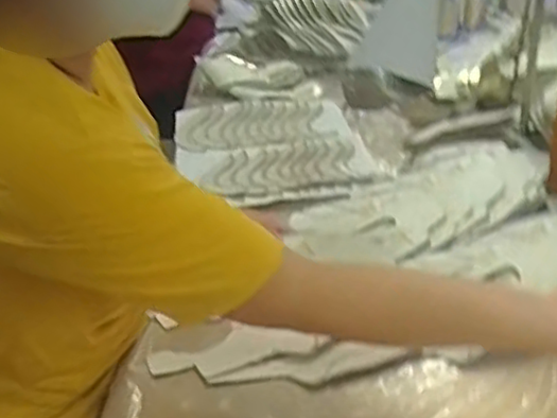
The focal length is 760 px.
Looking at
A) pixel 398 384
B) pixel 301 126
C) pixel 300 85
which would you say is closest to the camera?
pixel 398 384

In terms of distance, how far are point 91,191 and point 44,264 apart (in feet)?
0.263

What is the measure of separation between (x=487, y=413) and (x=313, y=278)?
196 mm

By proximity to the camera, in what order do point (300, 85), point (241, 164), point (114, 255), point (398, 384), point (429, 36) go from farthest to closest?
point (300, 85) > point (241, 164) > point (429, 36) > point (398, 384) > point (114, 255)

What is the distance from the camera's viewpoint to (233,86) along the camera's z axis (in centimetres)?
140.5

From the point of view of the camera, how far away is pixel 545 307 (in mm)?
585

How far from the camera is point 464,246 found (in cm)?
88.5

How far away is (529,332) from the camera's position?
1.979 feet

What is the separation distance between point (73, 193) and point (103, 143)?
4.5 cm

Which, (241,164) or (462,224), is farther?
(241,164)

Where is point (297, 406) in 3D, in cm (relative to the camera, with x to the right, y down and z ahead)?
(1.7, 17.8, 68.5)

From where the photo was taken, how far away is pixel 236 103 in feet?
4.340

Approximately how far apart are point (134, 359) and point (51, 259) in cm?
17.9

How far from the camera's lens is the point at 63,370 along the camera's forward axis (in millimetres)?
702

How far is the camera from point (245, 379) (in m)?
0.728

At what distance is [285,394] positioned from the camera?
705 millimetres

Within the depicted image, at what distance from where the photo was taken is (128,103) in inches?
31.32

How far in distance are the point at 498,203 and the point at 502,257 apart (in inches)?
4.91

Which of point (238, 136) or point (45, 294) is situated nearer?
point (45, 294)

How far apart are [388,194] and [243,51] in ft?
2.497

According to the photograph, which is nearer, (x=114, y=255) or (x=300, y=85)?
(x=114, y=255)

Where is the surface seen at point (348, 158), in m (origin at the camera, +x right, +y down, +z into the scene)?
(0.108, -0.077, 1.155)

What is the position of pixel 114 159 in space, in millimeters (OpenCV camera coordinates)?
(-128, -38, 591)
